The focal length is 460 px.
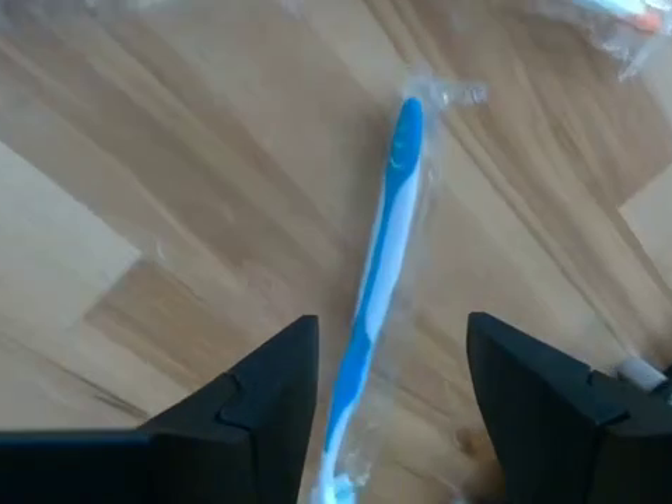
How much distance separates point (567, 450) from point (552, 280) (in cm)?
13.4

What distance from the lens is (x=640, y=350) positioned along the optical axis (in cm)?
20.5

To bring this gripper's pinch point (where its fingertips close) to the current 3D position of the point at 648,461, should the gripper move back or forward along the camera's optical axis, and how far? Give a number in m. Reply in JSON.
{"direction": "back", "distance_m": 0.061}

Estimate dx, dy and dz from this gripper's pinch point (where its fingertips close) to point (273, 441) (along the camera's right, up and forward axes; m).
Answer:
(-0.025, -0.010, -0.041)

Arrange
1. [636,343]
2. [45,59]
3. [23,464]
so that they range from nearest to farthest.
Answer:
[23,464], [45,59], [636,343]

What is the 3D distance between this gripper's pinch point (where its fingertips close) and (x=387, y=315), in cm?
6.9

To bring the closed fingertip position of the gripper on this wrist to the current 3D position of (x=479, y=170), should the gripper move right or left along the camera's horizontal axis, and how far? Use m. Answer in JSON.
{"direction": "right", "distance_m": 0.036}

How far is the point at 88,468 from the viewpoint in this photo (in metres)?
0.04

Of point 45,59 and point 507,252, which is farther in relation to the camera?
point 507,252

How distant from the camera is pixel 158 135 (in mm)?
142

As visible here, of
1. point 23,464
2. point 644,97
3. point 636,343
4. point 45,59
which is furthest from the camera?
point 636,343

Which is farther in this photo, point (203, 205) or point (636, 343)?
point (636, 343)

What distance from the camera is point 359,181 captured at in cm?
15.7

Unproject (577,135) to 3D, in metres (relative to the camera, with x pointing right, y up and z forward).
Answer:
(0.090, 0.043, 0.163)

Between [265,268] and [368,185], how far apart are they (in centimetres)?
4.7

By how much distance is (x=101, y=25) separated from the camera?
13.0 centimetres

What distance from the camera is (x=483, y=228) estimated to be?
17.0cm

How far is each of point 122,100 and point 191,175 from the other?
2.9 cm

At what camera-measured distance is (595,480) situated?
5.7cm

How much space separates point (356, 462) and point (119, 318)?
4.60 inches

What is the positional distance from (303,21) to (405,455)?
0.592 ft

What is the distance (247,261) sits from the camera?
16.1 centimetres

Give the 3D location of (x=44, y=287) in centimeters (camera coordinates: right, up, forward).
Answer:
(-9.6, -1.2, 15.3)

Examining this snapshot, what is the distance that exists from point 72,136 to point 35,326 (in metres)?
0.07

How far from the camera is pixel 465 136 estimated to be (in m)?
0.16

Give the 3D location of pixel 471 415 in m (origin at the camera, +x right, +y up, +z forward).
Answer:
(0.061, -0.074, 0.202)

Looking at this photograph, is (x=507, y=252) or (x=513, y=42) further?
(x=507, y=252)
